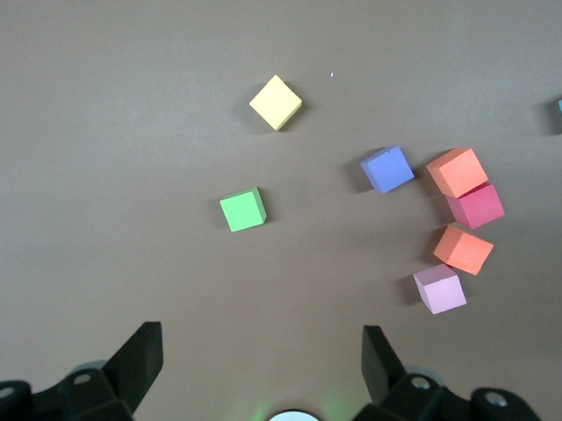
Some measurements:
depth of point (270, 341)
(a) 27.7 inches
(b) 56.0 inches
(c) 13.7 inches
a
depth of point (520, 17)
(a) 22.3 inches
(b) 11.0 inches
a
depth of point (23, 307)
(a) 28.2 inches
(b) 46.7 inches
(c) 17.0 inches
a
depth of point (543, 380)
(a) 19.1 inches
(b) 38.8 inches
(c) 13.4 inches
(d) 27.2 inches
d
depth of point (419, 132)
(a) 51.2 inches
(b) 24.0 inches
b
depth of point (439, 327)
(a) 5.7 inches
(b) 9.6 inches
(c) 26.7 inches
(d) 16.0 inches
c
